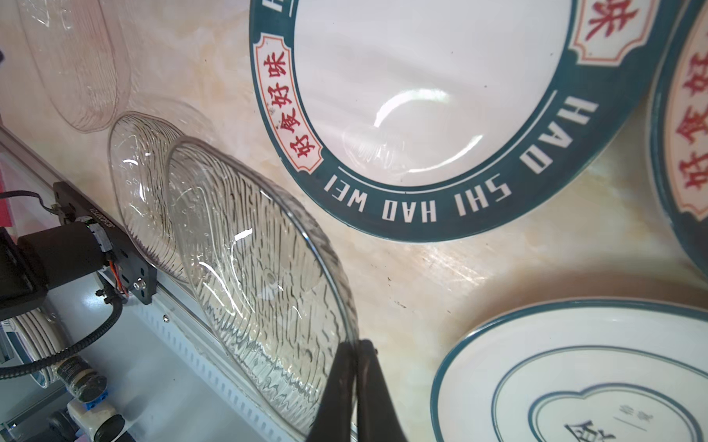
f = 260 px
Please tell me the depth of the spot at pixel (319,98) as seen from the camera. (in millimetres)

155

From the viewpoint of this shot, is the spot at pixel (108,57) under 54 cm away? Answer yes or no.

yes

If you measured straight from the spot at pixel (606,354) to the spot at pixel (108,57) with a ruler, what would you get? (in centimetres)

41.8

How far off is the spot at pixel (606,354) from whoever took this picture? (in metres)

0.136

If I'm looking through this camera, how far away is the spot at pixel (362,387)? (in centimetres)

7.3

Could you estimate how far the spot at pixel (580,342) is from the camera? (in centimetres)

13.7

